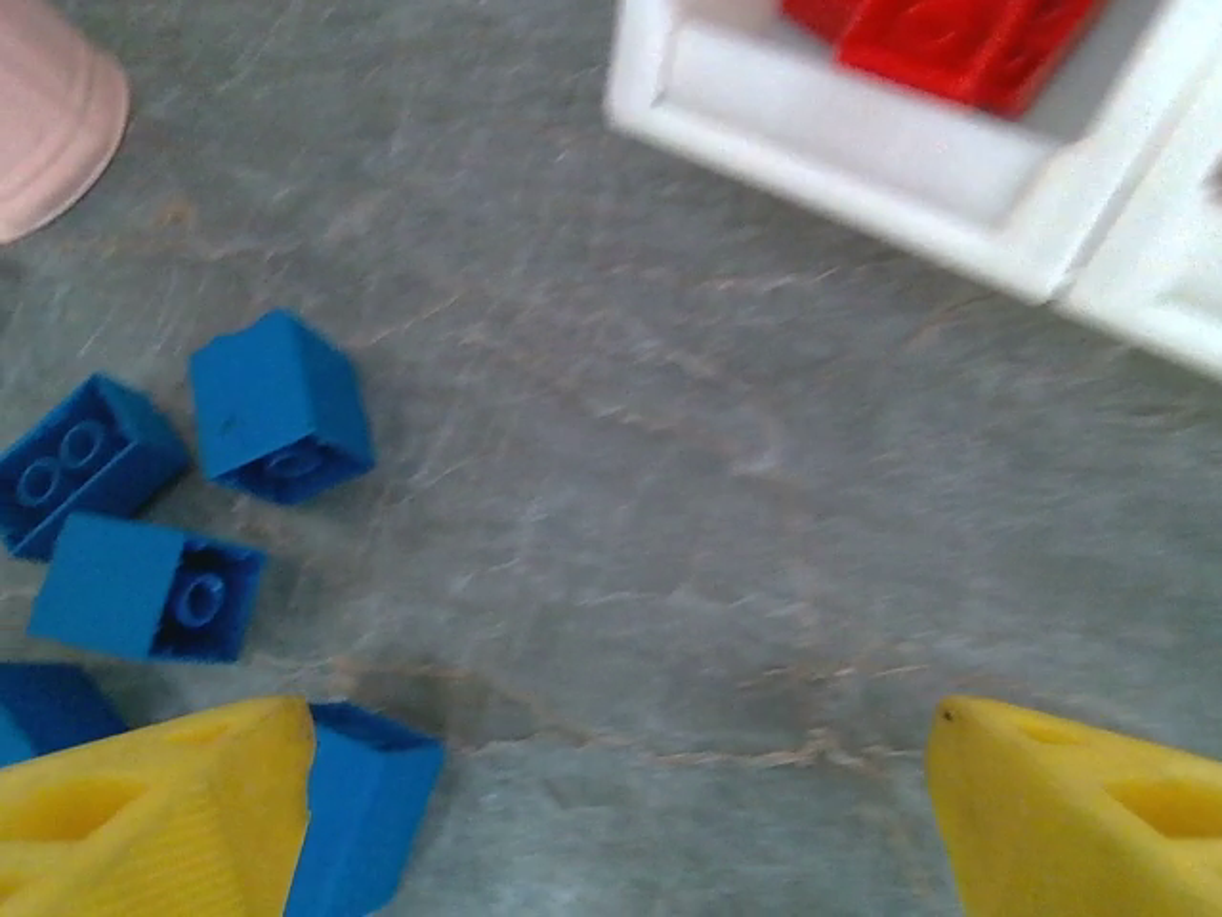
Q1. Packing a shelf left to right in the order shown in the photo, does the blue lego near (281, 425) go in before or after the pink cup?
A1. after

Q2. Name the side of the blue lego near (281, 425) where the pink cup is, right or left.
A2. left

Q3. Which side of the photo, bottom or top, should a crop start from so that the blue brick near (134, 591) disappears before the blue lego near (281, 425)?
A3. bottom

